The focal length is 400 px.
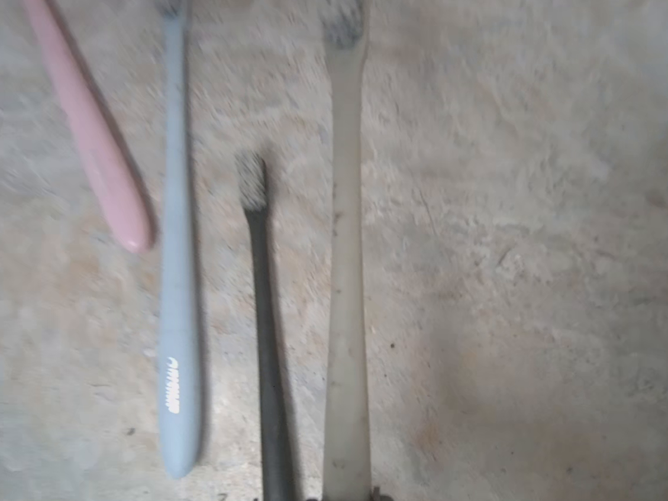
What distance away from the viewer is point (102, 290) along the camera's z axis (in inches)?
6.50

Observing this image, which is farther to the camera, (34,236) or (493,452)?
(34,236)

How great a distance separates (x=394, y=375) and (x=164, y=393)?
0.088 meters

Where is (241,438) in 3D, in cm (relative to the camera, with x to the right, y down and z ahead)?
(-3.5, 6.7, 14.8)

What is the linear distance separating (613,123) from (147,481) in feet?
0.712

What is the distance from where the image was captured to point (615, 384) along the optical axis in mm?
133

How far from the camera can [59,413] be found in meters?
0.158

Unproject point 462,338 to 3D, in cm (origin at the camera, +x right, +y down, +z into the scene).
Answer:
(4.8, 3.1, 14.3)

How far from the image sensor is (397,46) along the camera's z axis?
166 mm

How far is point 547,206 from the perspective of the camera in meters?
0.148

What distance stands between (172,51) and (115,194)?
0.203 feet

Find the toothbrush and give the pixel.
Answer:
(344,219)

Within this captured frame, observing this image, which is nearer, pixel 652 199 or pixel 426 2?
pixel 652 199

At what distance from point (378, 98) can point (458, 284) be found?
0.076 m

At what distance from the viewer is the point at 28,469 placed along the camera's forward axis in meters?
0.156

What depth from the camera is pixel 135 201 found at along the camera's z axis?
0.167 metres

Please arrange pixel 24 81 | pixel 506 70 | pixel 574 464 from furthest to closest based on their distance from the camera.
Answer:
1. pixel 24 81
2. pixel 506 70
3. pixel 574 464

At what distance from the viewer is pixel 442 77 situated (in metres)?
0.161
